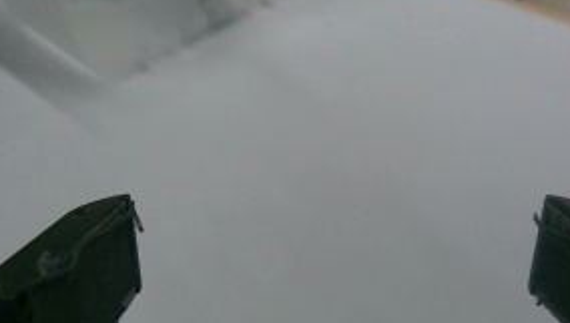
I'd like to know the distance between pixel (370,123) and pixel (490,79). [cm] 10.0
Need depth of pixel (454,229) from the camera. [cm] 20.8
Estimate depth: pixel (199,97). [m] 0.278
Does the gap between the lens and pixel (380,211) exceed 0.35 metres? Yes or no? No.
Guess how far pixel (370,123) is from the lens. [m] 0.262
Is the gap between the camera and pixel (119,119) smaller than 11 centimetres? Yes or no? No.
